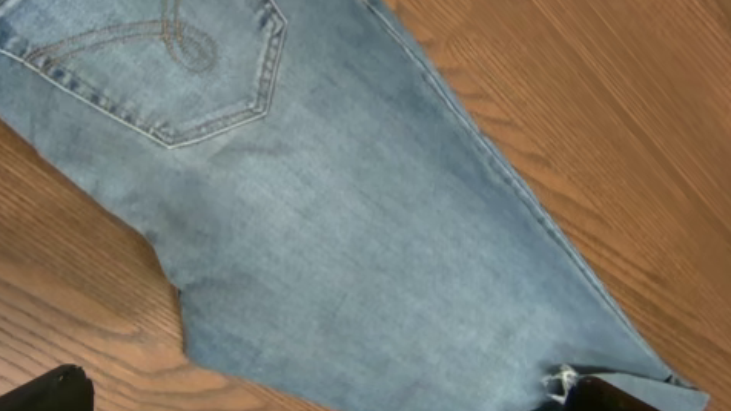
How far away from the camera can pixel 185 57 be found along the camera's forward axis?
0.30m

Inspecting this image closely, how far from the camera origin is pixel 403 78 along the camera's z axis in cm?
36.7

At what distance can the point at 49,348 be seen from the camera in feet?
0.90

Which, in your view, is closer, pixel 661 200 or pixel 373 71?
pixel 373 71

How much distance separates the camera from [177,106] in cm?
30.1

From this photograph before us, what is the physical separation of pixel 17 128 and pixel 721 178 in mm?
617

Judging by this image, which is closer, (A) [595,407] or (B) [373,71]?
(A) [595,407]

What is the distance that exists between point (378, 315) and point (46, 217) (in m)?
0.23

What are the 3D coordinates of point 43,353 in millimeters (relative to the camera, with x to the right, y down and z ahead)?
(-186, 86, 273)

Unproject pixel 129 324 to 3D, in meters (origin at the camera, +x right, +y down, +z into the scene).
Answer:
(-0.144, 0.073, 0.293)

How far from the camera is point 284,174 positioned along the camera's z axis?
1.089 feet

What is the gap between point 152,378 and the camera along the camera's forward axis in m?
0.30

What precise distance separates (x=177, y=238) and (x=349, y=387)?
163 millimetres

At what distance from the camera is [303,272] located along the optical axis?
1.113 ft

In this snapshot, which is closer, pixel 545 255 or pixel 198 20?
pixel 198 20

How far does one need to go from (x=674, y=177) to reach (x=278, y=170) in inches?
15.57

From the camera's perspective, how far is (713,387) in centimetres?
54.2
